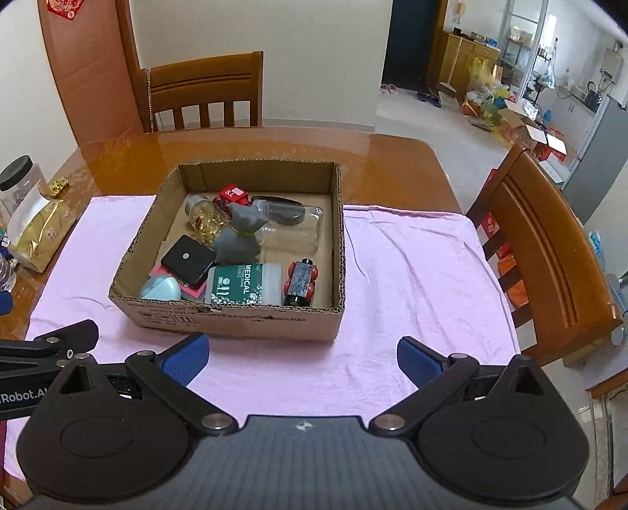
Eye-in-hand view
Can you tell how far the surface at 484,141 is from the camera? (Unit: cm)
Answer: 222.9 cm.
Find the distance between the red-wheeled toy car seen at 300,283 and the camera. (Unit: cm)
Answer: 30.0 cm.
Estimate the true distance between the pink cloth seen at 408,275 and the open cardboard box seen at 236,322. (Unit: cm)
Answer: 23.3 cm.
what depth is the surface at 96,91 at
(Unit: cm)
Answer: 123.1 cm.
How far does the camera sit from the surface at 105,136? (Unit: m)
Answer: 1.457 m.
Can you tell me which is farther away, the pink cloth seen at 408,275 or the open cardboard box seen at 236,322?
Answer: The pink cloth.
